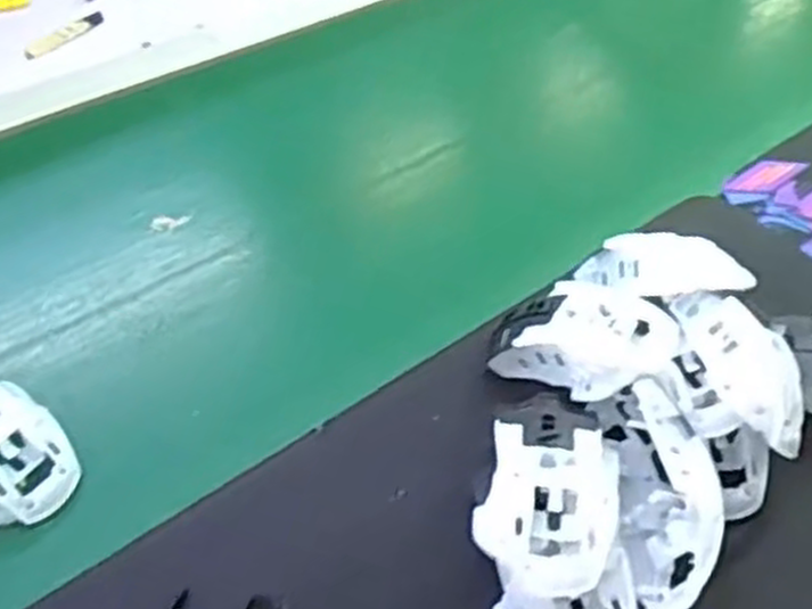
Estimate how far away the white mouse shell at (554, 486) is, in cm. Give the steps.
Edge pixels: (549, 398), (549, 597)
Real size ≈ 9.6 cm
Size in pixels = 597 - 398 = 199 px
Focal length ≈ 900 px
Depth = focal length * real size / size in pixels = 900 * 9.6 / 199 = 43.4 cm
